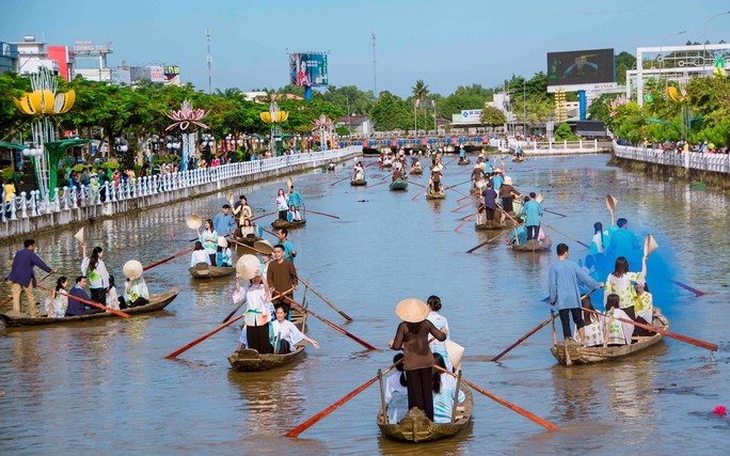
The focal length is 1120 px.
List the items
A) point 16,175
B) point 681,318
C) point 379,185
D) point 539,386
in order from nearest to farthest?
1. point 539,386
2. point 681,318
3. point 16,175
4. point 379,185

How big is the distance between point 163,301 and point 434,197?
102 ft

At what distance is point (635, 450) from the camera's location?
12867 millimetres

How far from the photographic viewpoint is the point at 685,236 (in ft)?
113

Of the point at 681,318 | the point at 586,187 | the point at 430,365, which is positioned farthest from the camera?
the point at 586,187

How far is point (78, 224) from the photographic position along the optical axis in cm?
4294

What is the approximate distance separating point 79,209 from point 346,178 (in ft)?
120

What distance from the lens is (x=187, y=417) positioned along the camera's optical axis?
15273 millimetres

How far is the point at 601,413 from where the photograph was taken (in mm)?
14336

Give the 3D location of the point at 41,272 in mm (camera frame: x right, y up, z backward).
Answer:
(-8428, -1166, -29125)

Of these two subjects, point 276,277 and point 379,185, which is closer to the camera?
point 276,277

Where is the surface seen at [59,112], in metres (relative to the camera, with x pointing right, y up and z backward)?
(-11.13, 4.20, -40.75)

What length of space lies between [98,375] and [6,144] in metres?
25.5

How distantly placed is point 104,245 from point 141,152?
40405mm

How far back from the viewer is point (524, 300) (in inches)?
938

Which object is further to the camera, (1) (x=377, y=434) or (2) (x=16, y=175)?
(2) (x=16, y=175)

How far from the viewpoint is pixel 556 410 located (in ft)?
48.1

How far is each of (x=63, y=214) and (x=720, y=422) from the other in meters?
32.1

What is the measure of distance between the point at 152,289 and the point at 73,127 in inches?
1411

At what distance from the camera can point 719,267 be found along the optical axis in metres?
27.2

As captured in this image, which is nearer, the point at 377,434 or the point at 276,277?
the point at 377,434

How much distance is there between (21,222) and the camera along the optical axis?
37.9 meters

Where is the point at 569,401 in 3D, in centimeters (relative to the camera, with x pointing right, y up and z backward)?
(274, -232, -1502)
